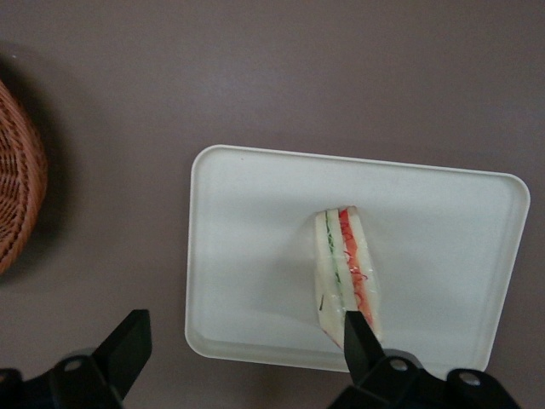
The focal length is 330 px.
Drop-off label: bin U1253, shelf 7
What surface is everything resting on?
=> Everything rests on a plain, greyish-brown surface.
Camera distance of the cream tray seen at [247, 221]? Answer in a sentence.
=> The distance from the camera to the cream tray seen at [247, 221] is 390 millimetres.
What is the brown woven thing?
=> A wicker basket.
Range to pixel [136, 187]? Answer in a sentence.
=> The depth at pixel [136, 187] is 386 millimetres.
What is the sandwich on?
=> A white tray.
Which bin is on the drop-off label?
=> The label says bin U1253.
Distance of pixel [123, 167] from the lens? Answer in a sentence.
=> Pixel [123, 167] has a depth from the camera of 382 millimetres.
